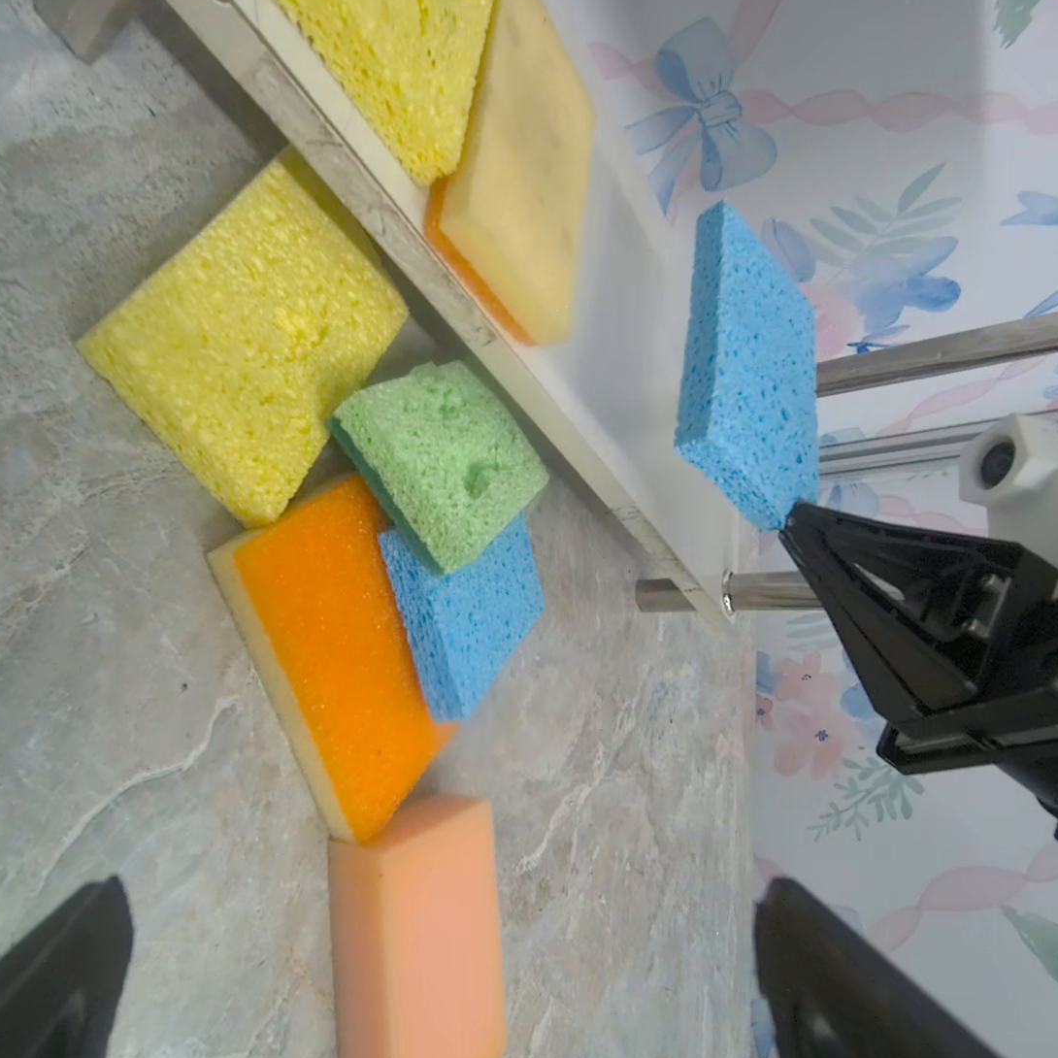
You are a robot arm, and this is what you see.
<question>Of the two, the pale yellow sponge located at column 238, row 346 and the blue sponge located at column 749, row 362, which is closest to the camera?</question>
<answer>The pale yellow sponge</answer>
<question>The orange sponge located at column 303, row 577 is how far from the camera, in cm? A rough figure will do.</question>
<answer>23 centimeters</answer>
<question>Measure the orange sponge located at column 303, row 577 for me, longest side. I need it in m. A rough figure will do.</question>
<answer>0.11 meters</answer>
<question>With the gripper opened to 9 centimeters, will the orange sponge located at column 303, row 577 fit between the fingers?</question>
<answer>Yep</answer>
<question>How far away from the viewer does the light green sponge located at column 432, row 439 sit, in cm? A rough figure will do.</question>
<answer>25 centimeters</answer>
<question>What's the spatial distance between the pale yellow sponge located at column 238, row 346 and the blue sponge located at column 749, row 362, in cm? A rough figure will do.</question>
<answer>20 centimeters</answer>
